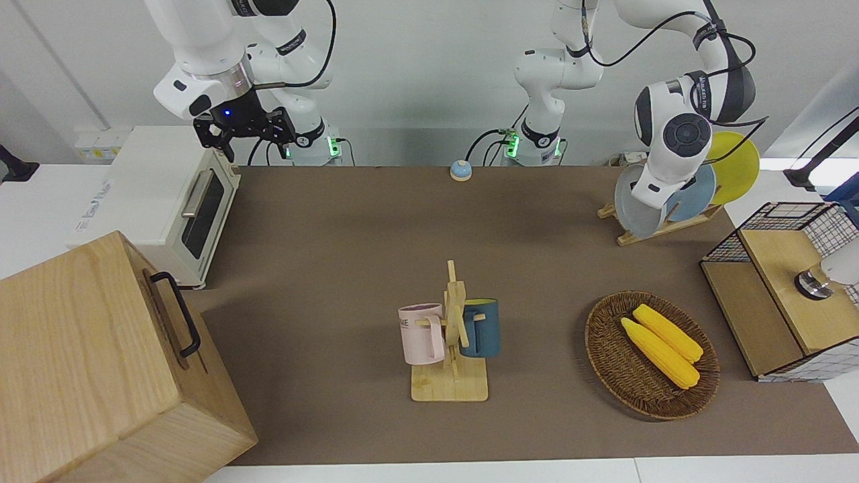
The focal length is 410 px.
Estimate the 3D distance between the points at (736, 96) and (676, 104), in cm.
9.5
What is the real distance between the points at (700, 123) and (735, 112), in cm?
9.5
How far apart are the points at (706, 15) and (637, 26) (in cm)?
11.6
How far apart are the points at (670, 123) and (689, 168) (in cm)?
9.3
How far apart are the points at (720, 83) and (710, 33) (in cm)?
10.2
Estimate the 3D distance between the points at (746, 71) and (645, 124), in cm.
16.9
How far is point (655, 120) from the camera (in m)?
0.729
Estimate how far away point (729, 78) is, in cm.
69.4
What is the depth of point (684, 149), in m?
0.681
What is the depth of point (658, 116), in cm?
72.4
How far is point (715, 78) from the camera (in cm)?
70.4
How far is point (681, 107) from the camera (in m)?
0.697
